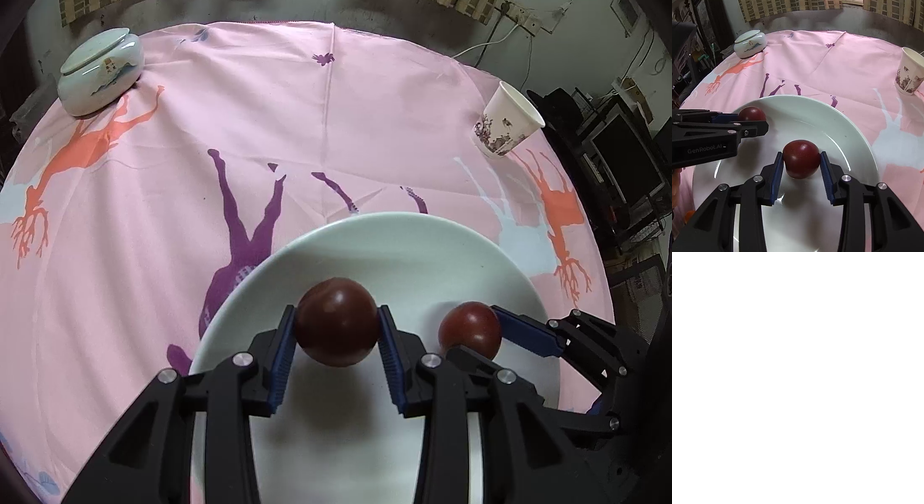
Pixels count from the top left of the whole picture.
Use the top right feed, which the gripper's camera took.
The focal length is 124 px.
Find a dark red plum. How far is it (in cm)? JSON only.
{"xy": [800, 160], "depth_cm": 11.0}
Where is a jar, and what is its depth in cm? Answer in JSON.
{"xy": [749, 43], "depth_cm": 33.9}
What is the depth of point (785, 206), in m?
0.122
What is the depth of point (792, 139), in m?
0.165
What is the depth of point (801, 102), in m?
0.168
